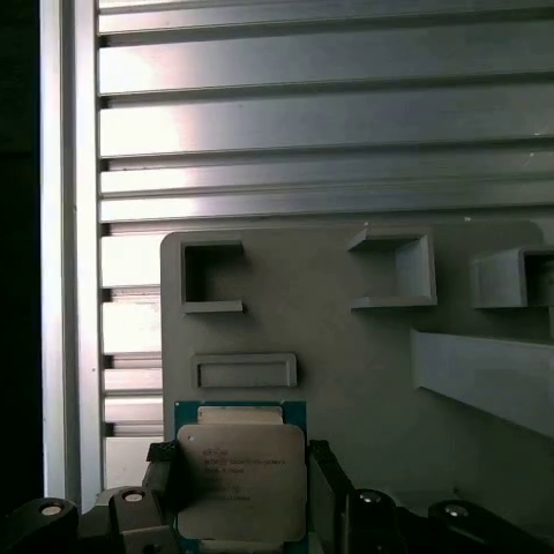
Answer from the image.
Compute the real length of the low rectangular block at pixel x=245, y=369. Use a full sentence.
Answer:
Along its longest axis, the low rectangular block at pixel x=245, y=369 measures 5.6 centimetres.
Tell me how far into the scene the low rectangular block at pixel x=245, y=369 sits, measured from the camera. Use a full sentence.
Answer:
The distance between the lens and the low rectangular block at pixel x=245, y=369 is 25.2 centimetres.
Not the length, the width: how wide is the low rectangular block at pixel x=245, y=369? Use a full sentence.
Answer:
The width of the low rectangular block at pixel x=245, y=369 is 1.9 centimetres.
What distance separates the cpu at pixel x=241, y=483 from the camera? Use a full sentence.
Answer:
The cpu at pixel x=241, y=483 lies at roughly 14.9 centimetres from the camera.
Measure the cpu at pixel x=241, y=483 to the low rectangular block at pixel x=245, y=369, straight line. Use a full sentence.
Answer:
The 3D distance between the cpu at pixel x=241, y=483 and the low rectangular block at pixel x=245, y=369 comes to 10.5 centimetres.
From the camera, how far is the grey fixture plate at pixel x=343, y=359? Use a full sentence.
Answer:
The range from the camera to the grey fixture plate at pixel x=343, y=359 is 25.8 centimetres.
